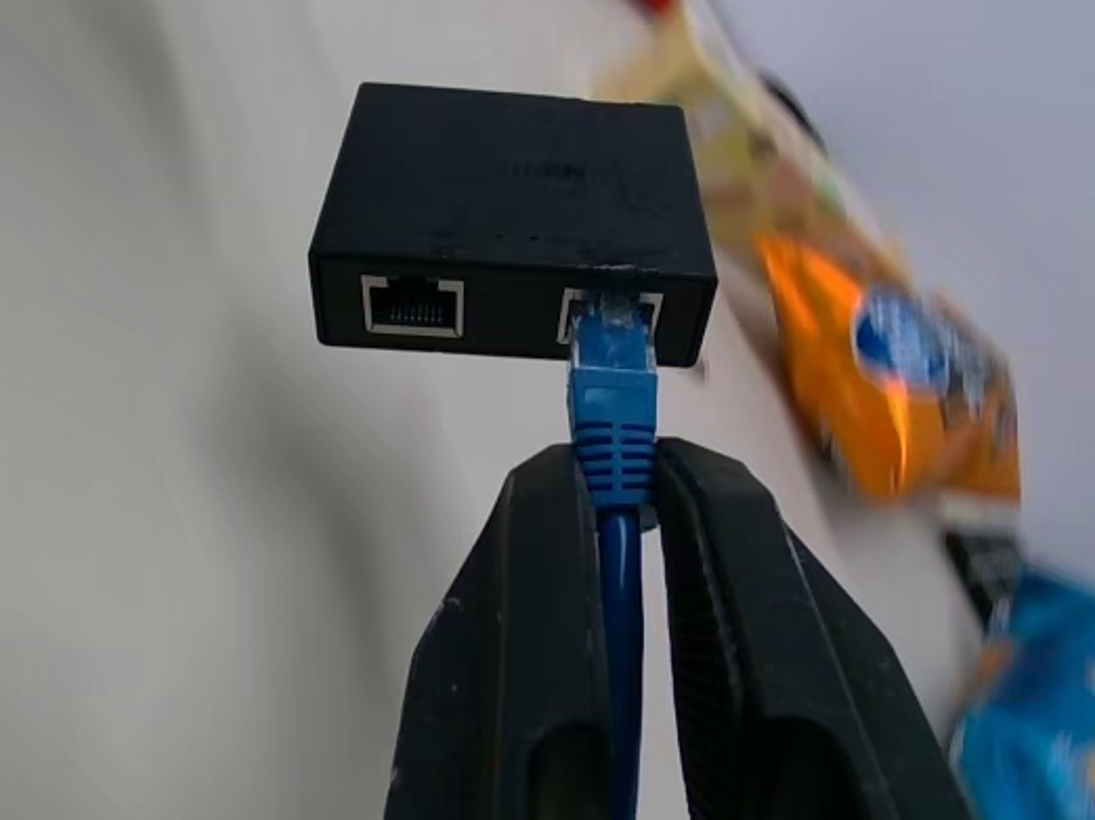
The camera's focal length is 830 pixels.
From where this photo was taken, how far away is the small black box at <481, 210>?

11 cm.

Let's figure out how wide the small black box at <481, 210> is.

5 cm.

